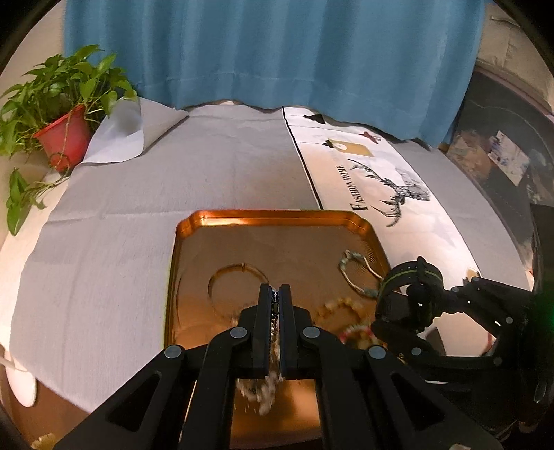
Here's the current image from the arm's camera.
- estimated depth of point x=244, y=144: 402 millimetres
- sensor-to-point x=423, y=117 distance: 468 millimetres
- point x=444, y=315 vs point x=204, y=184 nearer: point x=444, y=315
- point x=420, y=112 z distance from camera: 453 millimetres
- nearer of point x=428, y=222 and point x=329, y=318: point x=329, y=318
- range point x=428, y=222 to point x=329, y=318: 285 millimetres
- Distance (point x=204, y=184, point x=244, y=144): 146 millimetres
